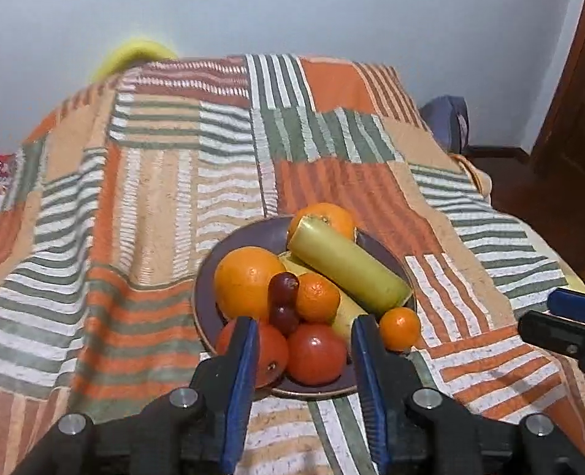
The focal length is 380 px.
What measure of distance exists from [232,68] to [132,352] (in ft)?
1.586

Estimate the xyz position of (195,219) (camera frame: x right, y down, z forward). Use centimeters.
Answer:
(-10.5, -1.9, 39.9)

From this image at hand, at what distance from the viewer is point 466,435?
2.42 inches

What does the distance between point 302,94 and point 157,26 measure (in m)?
0.816

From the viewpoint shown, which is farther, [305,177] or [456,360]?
[305,177]

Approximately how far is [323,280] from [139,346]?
16.0 cm

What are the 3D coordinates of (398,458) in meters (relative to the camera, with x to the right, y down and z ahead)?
(0.020, 0.043, 0.062)

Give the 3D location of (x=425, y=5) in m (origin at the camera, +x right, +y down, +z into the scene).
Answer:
(0.535, -0.952, 1.260)

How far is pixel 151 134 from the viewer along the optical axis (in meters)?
0.445

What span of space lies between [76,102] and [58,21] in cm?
80.4

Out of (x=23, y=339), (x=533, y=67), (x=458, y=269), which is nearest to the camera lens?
(x=23, y=339)

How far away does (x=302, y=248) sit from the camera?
11.87 inches

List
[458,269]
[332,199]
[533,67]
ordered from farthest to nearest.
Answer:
[533,67], [332,199], [458,269]

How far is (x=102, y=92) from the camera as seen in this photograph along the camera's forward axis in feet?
1.519

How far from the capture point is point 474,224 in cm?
43.6

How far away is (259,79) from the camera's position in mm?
582

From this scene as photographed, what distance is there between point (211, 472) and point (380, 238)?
35.4cm

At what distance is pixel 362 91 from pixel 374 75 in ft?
0.294

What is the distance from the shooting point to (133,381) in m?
0.256

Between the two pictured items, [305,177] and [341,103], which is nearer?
[305,177]

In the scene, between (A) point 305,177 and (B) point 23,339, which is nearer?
(B) point 23,339

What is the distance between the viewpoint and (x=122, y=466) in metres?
0.063

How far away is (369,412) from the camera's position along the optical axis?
79 millimetres
